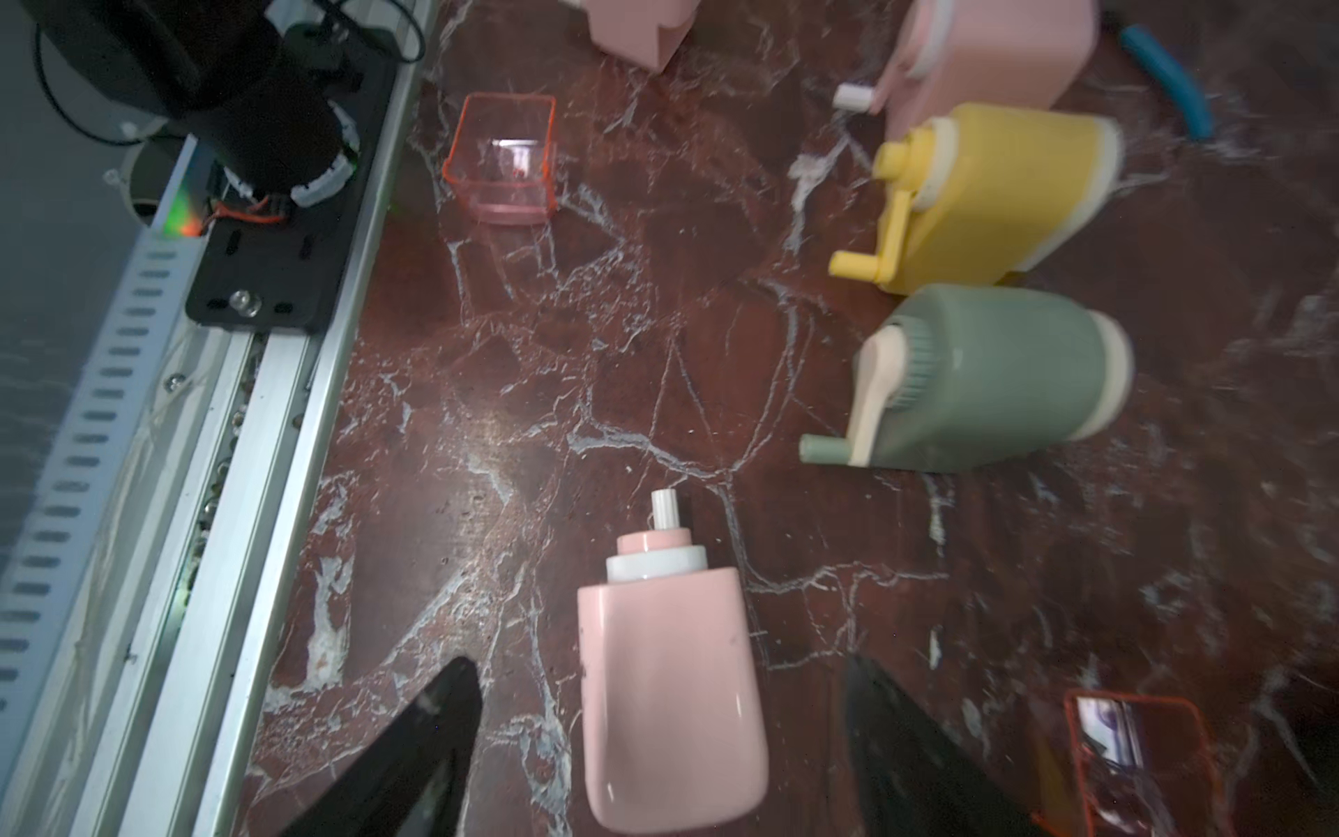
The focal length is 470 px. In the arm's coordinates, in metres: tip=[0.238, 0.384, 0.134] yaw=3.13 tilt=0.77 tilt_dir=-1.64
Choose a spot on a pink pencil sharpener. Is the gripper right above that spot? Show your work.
Pink pencil sharpener: pixel (669, 688)
Where the gripper would land: (652, 644)
Gap right in the picture ~ 0.005 m
Gap up in the picture ~ -0.011 m
Picture right, in the arm's axes = (cos(yaw), sin(yaw)) = (cos(3.13), sin(3.13)) = (-1.000, 0.012)
Picture up, in the arm's axes = (-sin(yaw), cos(yaw)) = (-0.012, -1.000)
Move = gap right * picture right + gap up * picture up = 0.005 * (-1.000, 0.012) + (-0.011) * (-0.012, -1.000) = (-0.005, 0.011) m
Target = tip + move = (0.238, 0.384) + (-0.005, 0.011) = (0.233, 0.395) m
Distance to move = sqrt((-0.005)**2 + 0.011**2) = 0.012 m
Lined up (within 0.02 m)? 0.012 < 0.02, so yes
